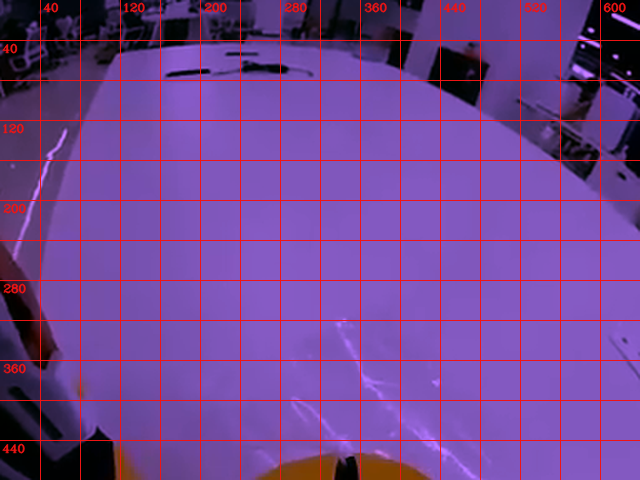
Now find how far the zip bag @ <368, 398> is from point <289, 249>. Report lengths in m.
Approximately 0.167 m
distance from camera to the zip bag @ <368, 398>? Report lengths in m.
Approximately 0.234 m
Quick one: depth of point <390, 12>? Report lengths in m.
Approximately 4.293 m
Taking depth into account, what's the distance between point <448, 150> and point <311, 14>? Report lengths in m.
Approximately 4.996 m
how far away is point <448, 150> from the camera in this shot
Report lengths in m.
Approximately 0.678 m
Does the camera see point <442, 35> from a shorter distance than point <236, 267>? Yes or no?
No
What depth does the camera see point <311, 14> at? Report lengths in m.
Approximately 4.491 m
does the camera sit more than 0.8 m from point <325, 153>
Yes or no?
No
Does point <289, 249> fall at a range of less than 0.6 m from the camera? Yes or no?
Yes
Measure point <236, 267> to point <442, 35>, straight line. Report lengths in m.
Approximately 2.663 m
